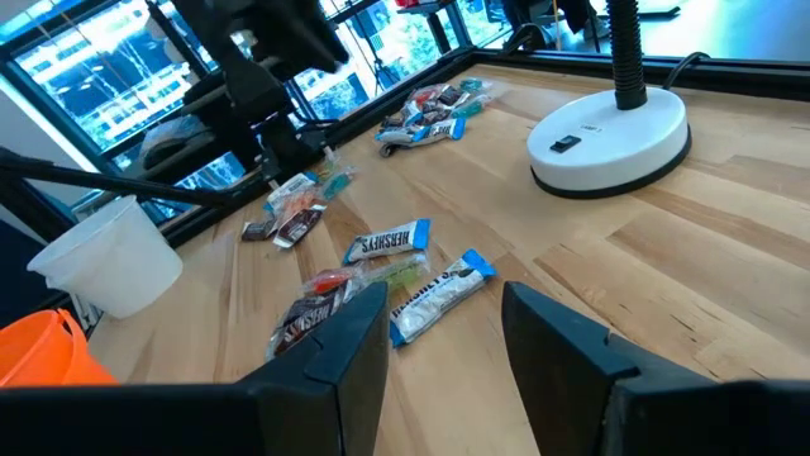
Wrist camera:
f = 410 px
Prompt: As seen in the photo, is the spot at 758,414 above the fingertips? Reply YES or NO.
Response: NO

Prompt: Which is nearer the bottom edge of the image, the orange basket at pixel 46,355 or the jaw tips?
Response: the orange basket at pixel 46,355

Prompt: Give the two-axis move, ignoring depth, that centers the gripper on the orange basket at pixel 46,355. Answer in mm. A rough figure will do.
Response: 259 millimeters left, then 121 millimeters down

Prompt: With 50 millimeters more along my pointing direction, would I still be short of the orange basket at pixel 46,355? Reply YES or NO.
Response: YES

